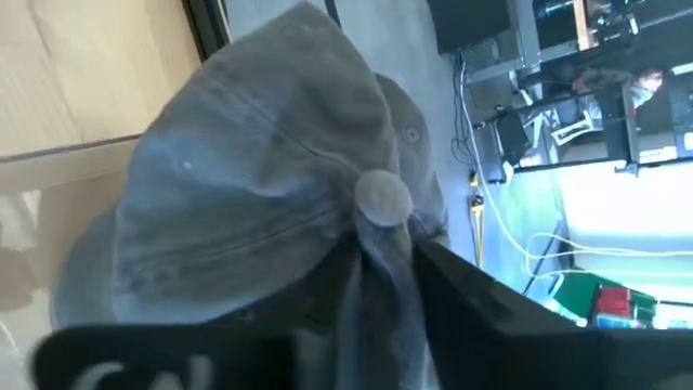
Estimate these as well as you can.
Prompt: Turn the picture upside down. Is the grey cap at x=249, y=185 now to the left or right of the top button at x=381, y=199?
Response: Right.

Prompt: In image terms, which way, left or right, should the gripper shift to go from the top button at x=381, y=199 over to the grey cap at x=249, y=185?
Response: Left.

